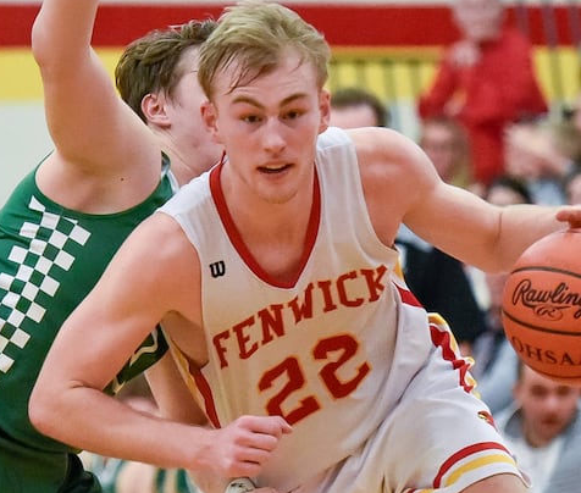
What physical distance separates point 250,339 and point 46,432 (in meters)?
0.51

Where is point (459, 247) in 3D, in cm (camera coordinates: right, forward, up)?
(32, 767, 0)

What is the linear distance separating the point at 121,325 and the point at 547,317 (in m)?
0.90

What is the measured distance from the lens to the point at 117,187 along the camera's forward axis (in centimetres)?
733

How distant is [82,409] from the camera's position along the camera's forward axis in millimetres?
6760

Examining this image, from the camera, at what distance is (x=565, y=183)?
18367 mm

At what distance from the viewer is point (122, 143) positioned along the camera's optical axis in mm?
7206

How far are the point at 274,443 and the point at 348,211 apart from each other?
0.97m

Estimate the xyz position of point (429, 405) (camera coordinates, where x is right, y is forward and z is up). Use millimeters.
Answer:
(255, 7405, -293)

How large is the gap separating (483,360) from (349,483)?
803 centimetres

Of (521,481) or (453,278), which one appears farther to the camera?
(453,278)

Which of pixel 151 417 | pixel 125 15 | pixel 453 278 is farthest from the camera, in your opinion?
pixel 125 15

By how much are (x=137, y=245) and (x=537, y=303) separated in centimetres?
85

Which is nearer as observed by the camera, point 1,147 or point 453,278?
point 453,278

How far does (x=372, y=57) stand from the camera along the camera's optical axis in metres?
25.9

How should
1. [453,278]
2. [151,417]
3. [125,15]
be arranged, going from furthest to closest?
1. [125,15]
2. [453,278]
3. [151,417]

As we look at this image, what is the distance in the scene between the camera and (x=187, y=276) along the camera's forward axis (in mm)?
6974

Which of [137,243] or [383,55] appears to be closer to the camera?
[137,243]

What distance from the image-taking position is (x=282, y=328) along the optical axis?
23.7 feet

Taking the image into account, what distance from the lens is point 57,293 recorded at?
24.1ft

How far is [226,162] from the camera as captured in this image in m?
7.12

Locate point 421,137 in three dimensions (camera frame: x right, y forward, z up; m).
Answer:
(0.65, 19.94, 0.54)

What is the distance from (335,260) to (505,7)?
62.5 ft
